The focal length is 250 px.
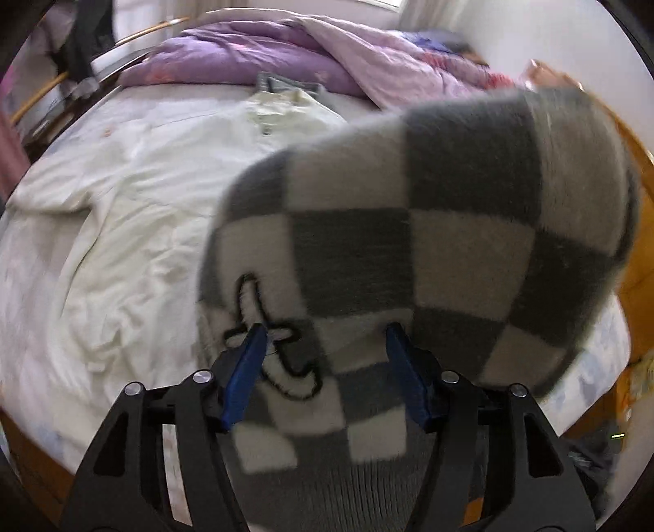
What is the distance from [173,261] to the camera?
22.4 centimetres

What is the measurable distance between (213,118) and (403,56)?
619 mm

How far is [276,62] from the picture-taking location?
484 millimetres

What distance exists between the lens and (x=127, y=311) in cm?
18.5

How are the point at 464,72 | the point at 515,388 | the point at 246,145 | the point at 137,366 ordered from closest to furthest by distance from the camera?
the point at 515,388 → the point at 137,366 → the point at 246,145 → the point at 464,72

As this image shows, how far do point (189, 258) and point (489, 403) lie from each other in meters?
0.267

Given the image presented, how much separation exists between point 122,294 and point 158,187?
15.0 cm

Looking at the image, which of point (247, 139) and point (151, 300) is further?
point (247, 139)

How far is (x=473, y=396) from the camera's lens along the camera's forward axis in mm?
61

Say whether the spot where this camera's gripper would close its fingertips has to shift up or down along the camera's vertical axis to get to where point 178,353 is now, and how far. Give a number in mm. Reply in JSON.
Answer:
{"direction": "down", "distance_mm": 47}

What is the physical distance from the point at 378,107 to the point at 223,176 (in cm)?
49.1

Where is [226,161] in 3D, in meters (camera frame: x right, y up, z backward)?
(-0.148, 0.146, -0.315)

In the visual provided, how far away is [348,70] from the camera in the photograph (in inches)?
20.57

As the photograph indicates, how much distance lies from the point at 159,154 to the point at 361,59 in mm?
561

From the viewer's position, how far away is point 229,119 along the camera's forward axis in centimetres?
36.0

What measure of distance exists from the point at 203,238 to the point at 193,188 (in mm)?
84

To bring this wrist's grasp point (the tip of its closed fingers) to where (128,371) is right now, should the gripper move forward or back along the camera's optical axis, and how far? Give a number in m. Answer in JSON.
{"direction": "forward", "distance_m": 0.029}

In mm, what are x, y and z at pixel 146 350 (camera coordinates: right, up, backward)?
(-170, -81, -174)

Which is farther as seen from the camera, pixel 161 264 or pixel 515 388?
pixel 161 264

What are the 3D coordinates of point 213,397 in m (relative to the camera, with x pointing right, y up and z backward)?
(-0.038, -0.044, -0.066)

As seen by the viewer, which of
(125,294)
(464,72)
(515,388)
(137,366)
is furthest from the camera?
(464,72)

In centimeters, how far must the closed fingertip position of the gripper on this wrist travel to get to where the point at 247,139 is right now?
34.6

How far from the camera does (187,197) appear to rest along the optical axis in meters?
0.265

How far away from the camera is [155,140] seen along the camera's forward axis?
311 mm

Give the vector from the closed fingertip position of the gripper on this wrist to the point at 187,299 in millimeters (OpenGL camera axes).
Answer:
(-138, -1, -81)

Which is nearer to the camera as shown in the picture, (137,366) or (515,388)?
(515,388)

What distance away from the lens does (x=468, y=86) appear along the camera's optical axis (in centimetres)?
58.2
